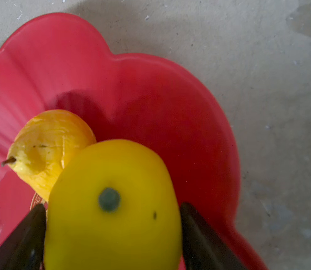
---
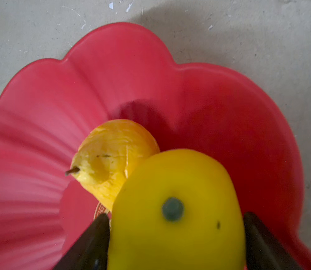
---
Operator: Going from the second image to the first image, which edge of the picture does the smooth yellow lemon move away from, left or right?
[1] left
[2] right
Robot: 2
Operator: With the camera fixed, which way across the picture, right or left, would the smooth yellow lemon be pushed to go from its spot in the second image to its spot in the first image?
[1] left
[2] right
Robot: 1
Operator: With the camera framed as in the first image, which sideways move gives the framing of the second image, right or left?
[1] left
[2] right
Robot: 1
